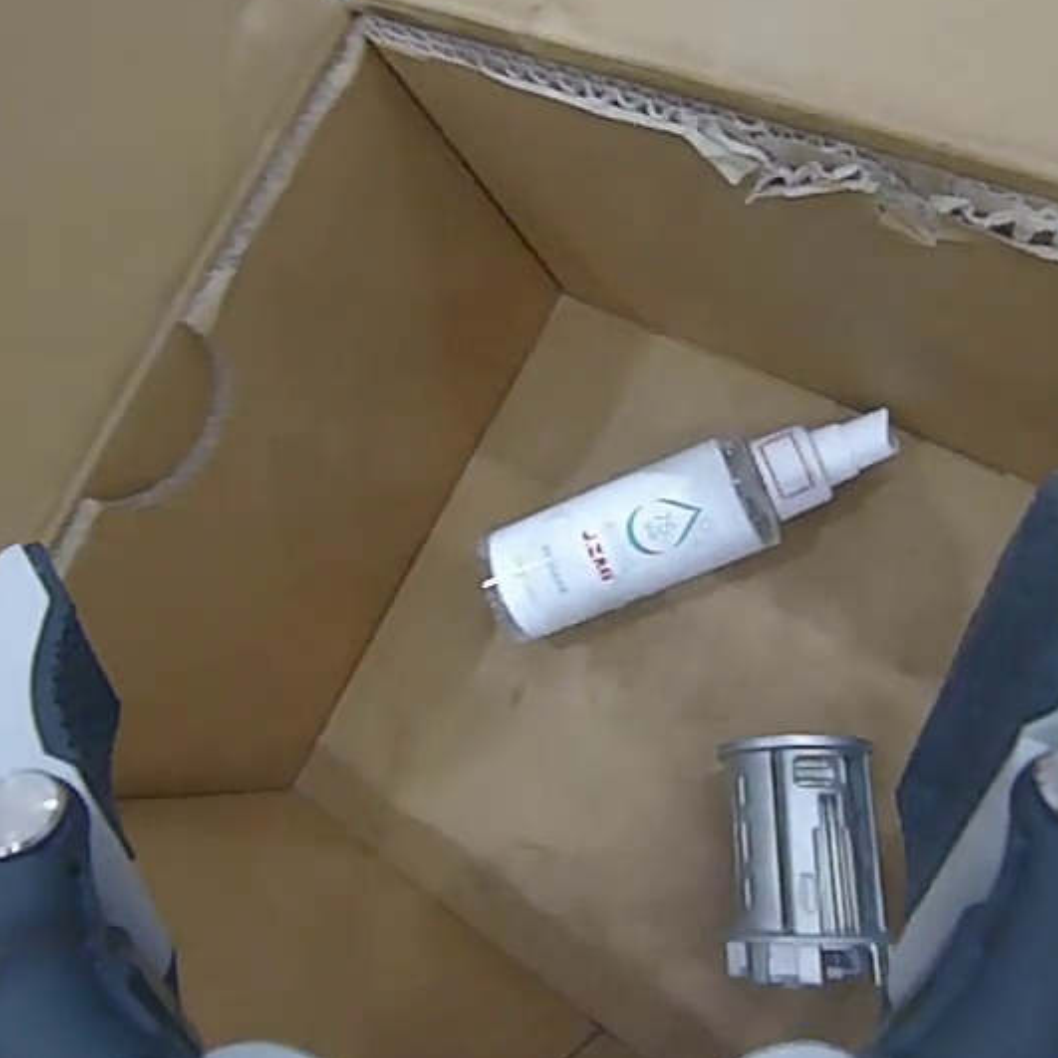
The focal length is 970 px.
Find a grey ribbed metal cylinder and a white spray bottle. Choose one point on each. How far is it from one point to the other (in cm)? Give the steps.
Grey ribbed metal cylinder: at (807, 863), depth ≈ 25.5 cm
White spray bottle: at (690, 527), depth ≈ 30.1 cm
Difference in the image plane ≈ 8.9 cm
Depth difference = 30.1 − 25.5 = 4.6 cm
Distance = √(difference in the image plane² + depth difference²) = √(8.9² + 4.6²) = 10.0 cm
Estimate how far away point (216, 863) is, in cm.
27.9
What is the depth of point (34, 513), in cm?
23.0
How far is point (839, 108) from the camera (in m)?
0.185
